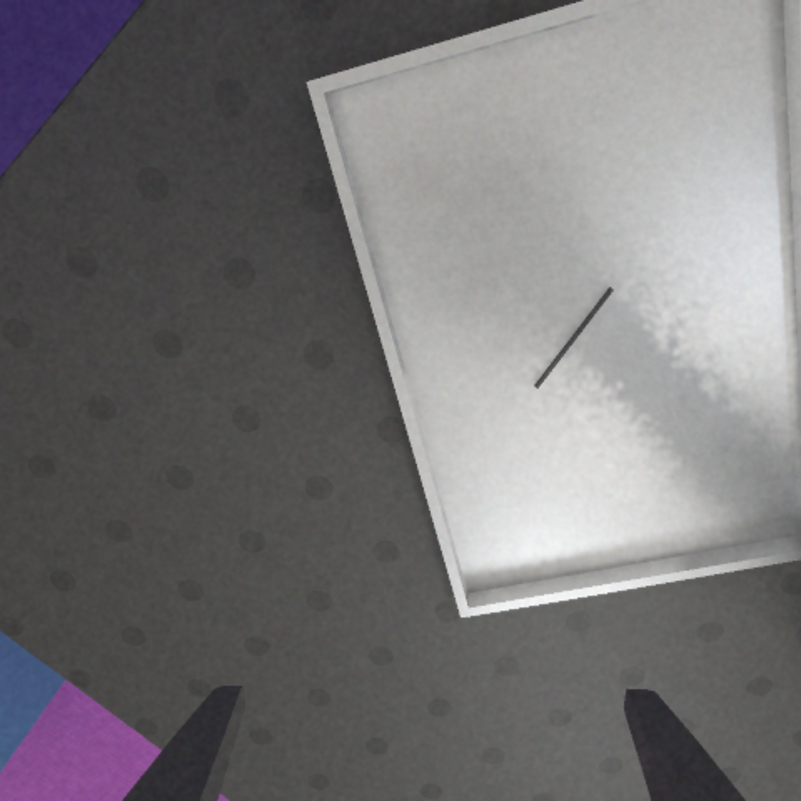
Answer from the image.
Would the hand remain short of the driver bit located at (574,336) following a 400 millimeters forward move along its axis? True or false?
false
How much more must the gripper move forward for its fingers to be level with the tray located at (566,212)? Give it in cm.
23.4 centimeters
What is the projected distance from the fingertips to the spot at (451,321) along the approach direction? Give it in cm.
23.5 centimeters
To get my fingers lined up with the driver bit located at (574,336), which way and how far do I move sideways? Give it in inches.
2.9 inches right
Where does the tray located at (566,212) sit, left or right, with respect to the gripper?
right
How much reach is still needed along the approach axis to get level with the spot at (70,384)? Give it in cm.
24.4 centimeters
